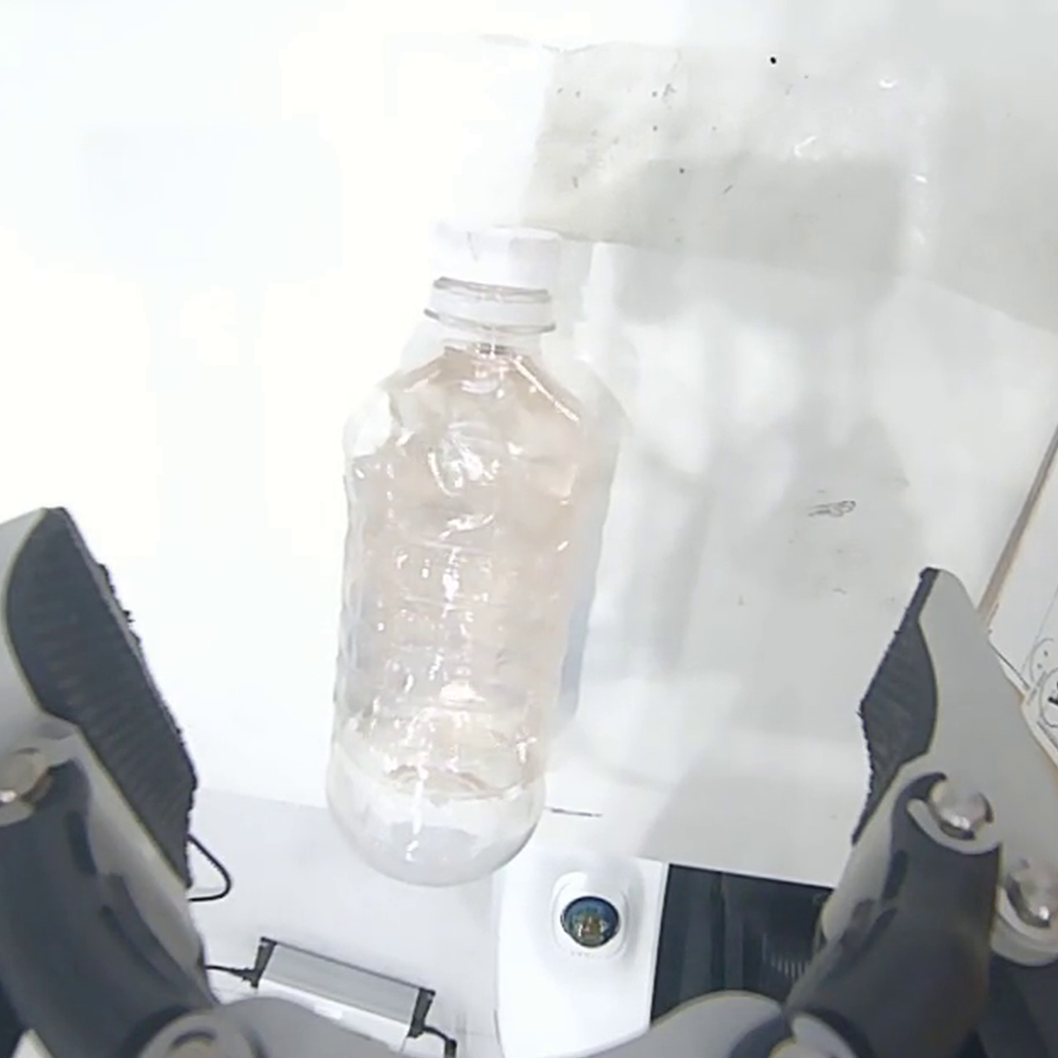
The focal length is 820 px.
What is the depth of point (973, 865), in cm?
7.7
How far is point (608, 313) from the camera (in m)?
0.221
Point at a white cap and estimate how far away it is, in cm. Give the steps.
Pixel: (513, 257)
Endpoints: (433, 250), (559, 261)
Size in the image = sqrt((559 - 433)^2 + (261 - 250)^2) = 126 px
Physical size ≈ 2.8 cm
Depth = focal length * physical size / size in the image = 820 * 2.8 / 126 = 18.2 cm
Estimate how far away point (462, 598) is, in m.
0.201
